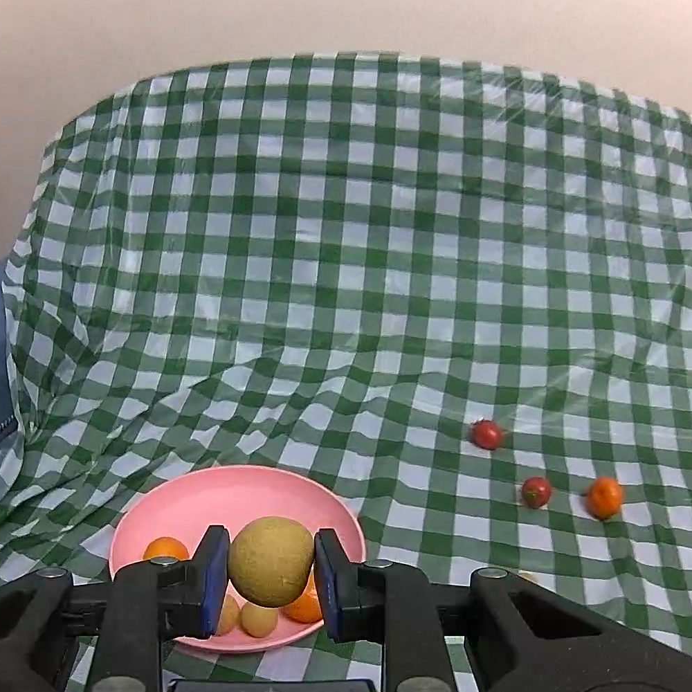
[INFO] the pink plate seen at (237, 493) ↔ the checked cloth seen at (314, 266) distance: 346 mm.
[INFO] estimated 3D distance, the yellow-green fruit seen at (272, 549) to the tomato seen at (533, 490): 399 mm.
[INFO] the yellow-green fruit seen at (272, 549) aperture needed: 21 mm.
